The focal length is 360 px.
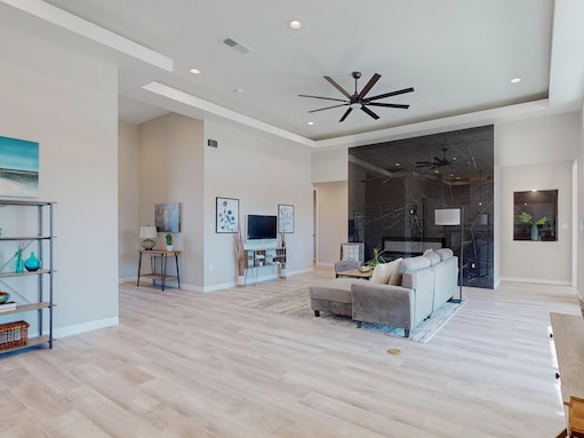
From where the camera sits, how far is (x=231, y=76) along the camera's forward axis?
5542 millimetres

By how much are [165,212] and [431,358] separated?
5915 mm

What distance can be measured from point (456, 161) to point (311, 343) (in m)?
5.73

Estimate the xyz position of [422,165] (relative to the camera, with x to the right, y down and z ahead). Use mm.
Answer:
(2929, -1204, 8146)

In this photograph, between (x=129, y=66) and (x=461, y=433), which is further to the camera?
(x=129, y=66)

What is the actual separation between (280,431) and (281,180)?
7.07 meters

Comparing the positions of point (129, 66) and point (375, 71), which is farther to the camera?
point (375, 71)

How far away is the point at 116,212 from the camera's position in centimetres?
442

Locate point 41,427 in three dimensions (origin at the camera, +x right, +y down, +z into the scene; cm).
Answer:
(-158, 132, 218)

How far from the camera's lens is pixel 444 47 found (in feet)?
15.4

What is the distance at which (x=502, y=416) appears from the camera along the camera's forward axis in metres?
2.39

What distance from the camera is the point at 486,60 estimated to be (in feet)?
16.5

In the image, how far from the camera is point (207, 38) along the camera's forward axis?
173 inches

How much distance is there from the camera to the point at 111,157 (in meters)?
4.39

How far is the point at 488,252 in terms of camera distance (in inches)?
289

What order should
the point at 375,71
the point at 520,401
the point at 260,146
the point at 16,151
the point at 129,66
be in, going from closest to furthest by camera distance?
1. the point at 520,401
2. the point at 16,151
3. the point at 129,66
4. the point at 375,71
5. the point at 260,146

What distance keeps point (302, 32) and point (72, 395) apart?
14.1ft

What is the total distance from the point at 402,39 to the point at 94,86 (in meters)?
3.79

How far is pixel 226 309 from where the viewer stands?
5350 mm

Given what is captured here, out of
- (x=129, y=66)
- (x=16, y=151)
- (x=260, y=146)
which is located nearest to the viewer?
(x=16, y=151)

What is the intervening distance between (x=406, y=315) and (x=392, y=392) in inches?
55.6

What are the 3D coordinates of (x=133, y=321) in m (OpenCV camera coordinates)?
(-2.09, 1.35, 4.58)

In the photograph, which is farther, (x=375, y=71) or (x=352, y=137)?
(x=352, y=137)
